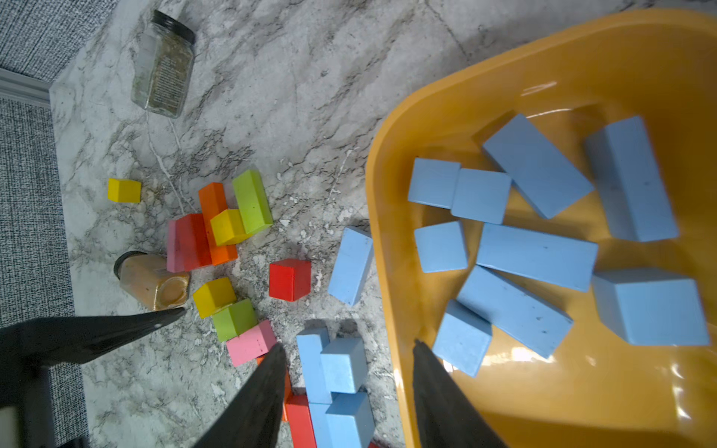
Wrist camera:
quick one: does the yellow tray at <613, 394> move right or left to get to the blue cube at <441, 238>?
left

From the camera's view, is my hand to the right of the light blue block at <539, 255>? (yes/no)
No.

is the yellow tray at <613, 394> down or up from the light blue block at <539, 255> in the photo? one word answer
down

